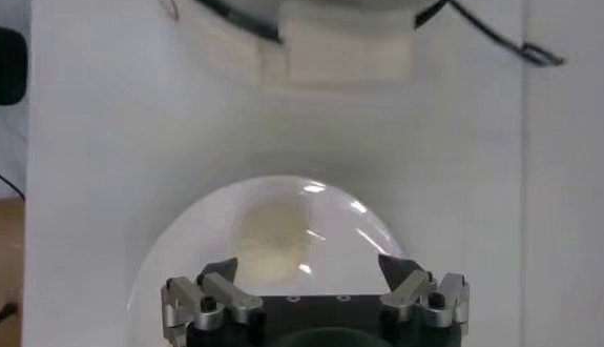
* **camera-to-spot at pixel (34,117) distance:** 0.342m
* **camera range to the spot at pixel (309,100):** 0.404m
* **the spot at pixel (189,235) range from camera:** 0.353m
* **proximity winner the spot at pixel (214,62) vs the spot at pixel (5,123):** the spot at pixel (214,62)
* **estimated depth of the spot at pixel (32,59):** 0.345m
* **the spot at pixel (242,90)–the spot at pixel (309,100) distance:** 0.077m
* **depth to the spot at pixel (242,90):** 0.388m
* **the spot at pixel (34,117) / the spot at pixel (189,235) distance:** 0.196m
